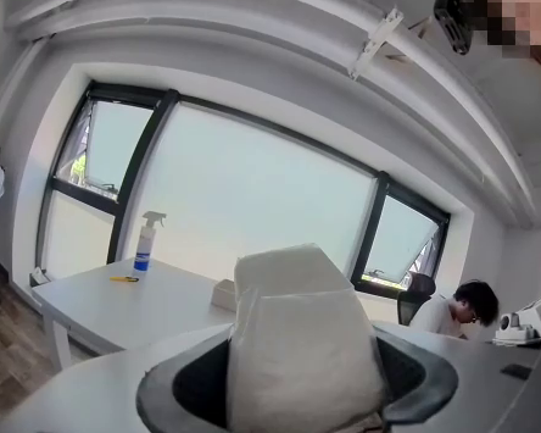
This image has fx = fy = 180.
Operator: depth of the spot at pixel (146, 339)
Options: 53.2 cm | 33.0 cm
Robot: 33.0 cm
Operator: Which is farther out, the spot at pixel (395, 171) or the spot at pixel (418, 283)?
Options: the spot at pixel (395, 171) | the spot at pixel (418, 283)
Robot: the spot at pixel (395, 171)
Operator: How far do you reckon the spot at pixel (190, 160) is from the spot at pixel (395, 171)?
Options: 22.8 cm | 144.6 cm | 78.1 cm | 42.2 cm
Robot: 144.6 cm
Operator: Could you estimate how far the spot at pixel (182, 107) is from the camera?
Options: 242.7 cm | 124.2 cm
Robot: 124.2 cm
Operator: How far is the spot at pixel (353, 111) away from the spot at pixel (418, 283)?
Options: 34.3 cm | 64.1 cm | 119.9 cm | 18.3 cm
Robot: 119.9 cm
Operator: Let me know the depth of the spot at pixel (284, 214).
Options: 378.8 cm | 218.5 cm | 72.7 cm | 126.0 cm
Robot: 126.0 cm
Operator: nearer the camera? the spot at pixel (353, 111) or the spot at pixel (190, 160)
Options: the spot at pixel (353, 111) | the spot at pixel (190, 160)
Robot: the spot at pixel (353, 111)
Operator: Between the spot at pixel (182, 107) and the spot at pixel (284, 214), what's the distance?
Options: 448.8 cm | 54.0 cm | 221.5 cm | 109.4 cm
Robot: 109.4 cm
